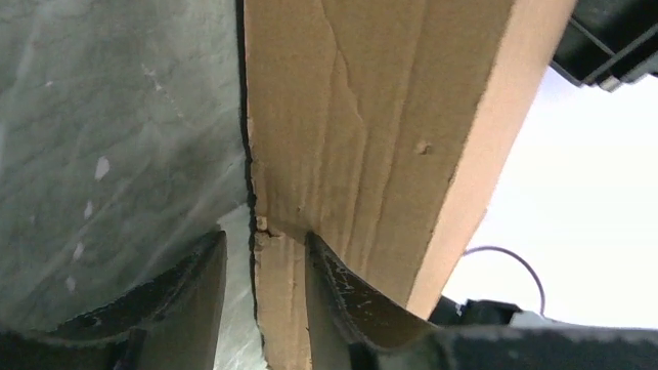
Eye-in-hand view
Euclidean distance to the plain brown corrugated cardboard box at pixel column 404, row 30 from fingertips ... 83 millimeters.
